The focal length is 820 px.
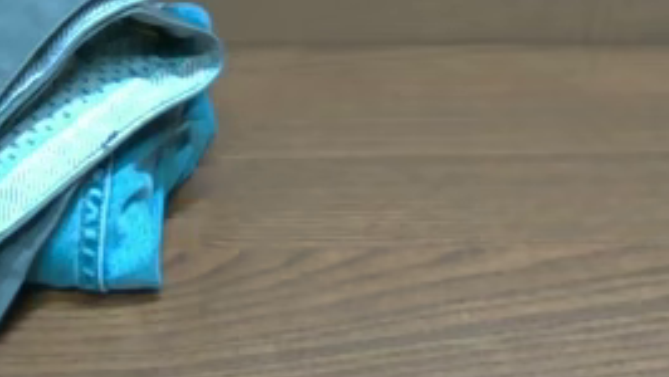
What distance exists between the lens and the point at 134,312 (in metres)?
0.357

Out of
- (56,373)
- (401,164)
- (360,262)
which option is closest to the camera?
(56,373)

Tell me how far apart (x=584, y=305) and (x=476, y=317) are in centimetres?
5.2

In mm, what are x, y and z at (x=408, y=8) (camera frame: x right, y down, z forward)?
(53, -127, 607)

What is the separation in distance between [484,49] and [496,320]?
1.009 ft

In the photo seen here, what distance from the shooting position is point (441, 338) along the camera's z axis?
0.348 m

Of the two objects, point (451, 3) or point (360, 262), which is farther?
point (451, 3)

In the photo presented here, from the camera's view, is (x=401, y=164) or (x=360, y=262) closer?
(x=360, y=262)

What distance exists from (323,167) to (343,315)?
0.129 m

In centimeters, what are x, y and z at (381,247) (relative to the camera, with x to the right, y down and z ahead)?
(2.3, 3.0, 40.3)

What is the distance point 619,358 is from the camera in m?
0.340

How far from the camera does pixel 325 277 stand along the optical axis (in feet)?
1.255

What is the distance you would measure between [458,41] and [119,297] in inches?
14.07

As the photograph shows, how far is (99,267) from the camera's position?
1.144 feet

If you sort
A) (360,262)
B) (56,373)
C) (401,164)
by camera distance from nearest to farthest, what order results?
(56,373) < (360,262) < (401,164)

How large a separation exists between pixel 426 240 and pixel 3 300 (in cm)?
20.0

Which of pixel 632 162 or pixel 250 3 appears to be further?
pixel 250 3

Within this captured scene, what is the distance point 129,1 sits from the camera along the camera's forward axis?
0.354 metres

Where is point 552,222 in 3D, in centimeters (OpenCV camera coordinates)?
(11.3, 1.8, 42.7)

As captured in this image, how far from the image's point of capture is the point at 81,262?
0.349m

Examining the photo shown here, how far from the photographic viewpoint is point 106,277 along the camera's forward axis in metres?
0.352

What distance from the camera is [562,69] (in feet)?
1.943

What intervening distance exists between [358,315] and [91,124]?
0.142 metres
